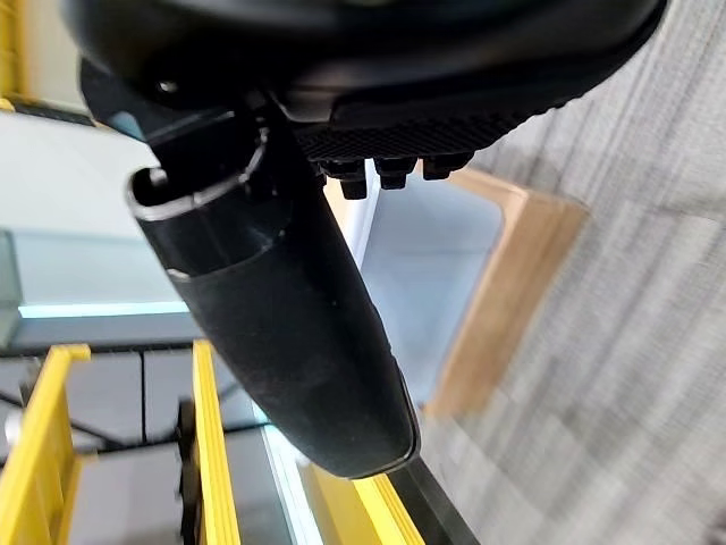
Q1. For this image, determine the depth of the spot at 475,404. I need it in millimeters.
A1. The z-distance from the camera to the spot at 475,404 is 705mm.

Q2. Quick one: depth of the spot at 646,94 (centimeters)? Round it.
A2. The z-distance from the camera to the spot at 646,94 is 54cm.

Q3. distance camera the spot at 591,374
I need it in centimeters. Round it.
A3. The range from the camera to the spot at 591,374 is 60cm.

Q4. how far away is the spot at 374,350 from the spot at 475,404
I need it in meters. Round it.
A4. Straight-line distance, the spot at 475,404 to the spot at 374,350: 0.71m.

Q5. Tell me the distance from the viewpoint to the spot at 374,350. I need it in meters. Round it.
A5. The depth of the spot at 374,350 is 0.07m.

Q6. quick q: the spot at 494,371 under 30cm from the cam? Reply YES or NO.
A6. NO.

